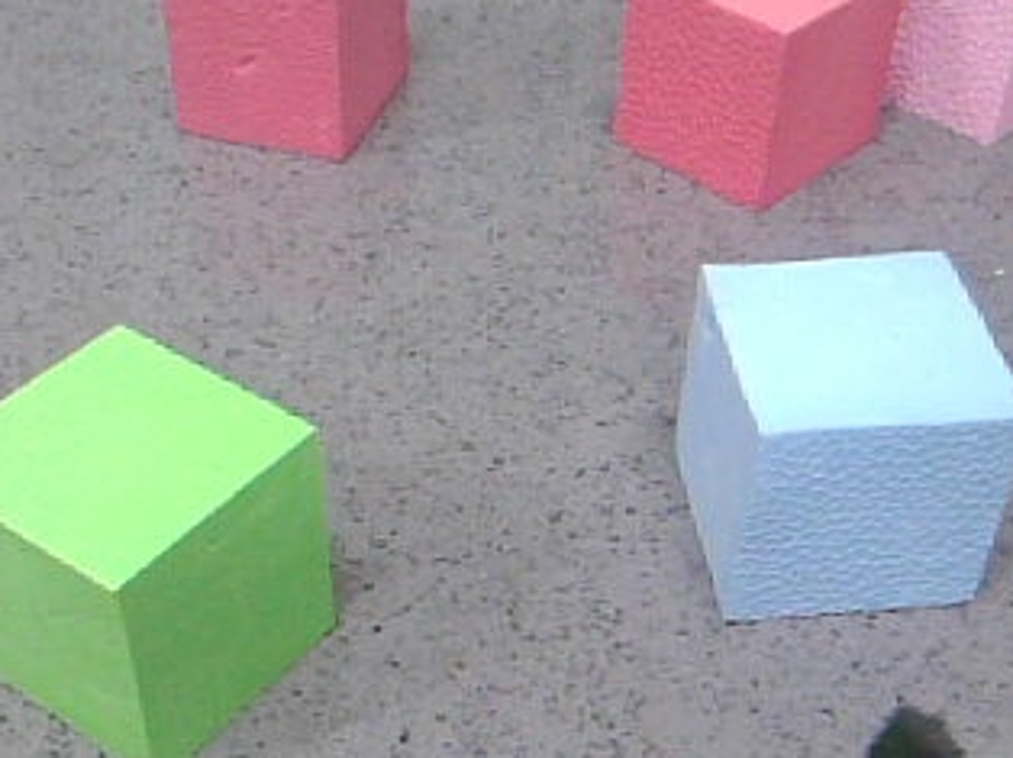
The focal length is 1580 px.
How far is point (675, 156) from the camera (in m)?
0.51
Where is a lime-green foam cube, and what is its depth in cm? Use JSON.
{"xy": [130, 511], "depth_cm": 31.2}
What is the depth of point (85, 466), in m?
0.32
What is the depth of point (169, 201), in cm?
50.0
